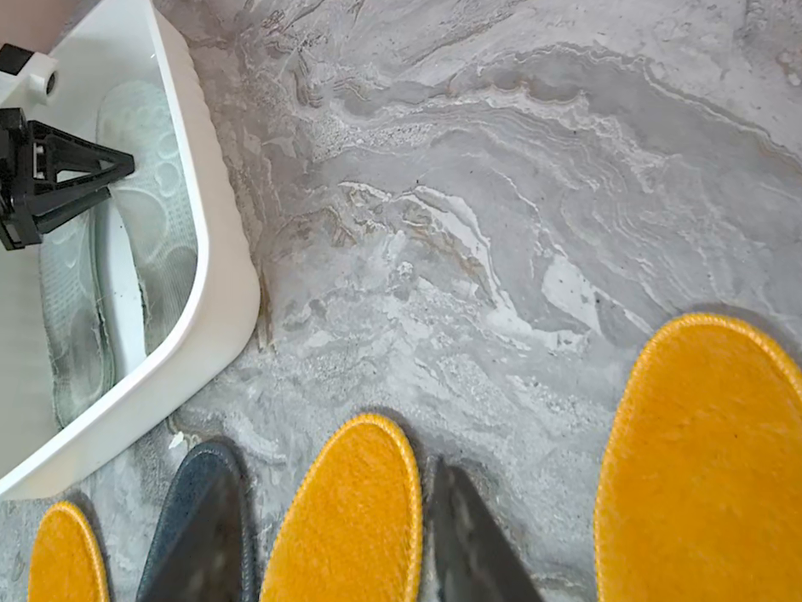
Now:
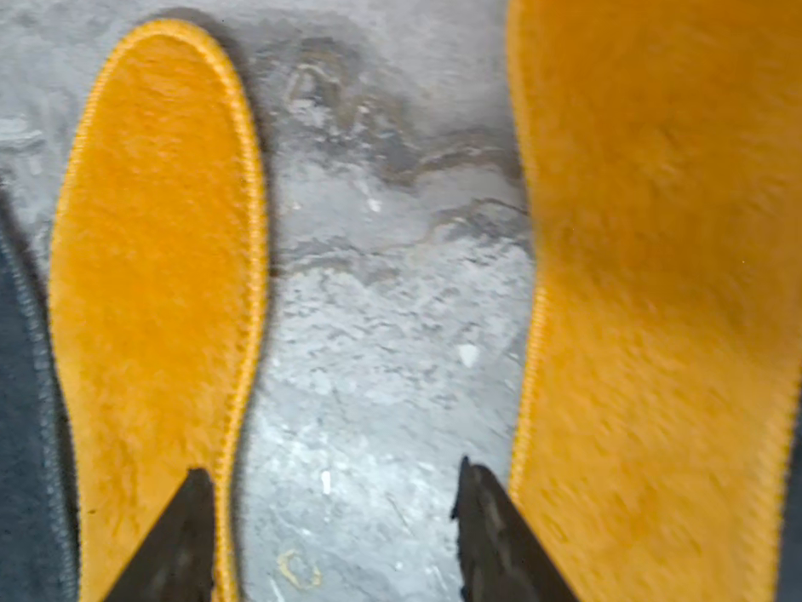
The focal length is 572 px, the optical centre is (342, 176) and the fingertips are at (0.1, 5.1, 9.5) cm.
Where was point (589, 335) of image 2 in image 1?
out of view
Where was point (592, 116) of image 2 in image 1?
[646, 592]
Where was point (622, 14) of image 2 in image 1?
[670, 524]
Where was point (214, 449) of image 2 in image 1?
out of view
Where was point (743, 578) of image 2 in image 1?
out of view
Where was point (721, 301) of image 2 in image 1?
out of view
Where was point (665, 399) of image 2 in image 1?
out of view
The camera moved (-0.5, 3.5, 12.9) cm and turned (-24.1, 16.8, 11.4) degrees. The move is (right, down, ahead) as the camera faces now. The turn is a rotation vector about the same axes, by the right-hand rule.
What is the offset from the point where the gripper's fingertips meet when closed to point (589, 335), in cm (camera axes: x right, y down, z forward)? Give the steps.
Same point in image 1: out of view, so can't triangulate
Estimated depth ~ 14.2 cm
Right of the camera ~ 6.2 cm
Down from the camera ~ 3.7 cm
Offset = (right, down, depth) - fingertips = (6.2, 3.7, 14.2) - (0.1, 5.1, 9.5) = (6.1, -1.4, 4.7) cm
Would closing now pinch that exact spot? no
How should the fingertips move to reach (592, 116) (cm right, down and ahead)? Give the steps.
Same point in image 1: (646, 592)
Lens distortion: small
Corrected for the turn = (646, 592) rotated by (24.1, -16.8, -11.4) degrees = (461, 240)
Parallax in x = 461 - 592 = -131 px
Pixels from centre = 461 - 342 = 119 px
Depth = (focal length * move right - pixels from centre * move ahead) / parallax = (572 * (-0.5) - 119 * 12.9) / (-131) = (-286 - 1535.1) / (-131) = -1821.1 / (-131) = 13.9 cm
Right of the camera = (x - centre x) * depth / focal length = (592 - 342) * 13.9 / 572 = 6.1 cm
Down from the camera = (y - centre y) * depth / focal length = (116 - 176) * 13.9 / 572 = -1.5 cm
Offset = (right, down, depth) - fingertips = (6.1, -1.5, 13.9) - (0.1, 5.1, 9.5) = (6.0, -6.6, 4.4) cm
Would closing now pinch that exact spot? no
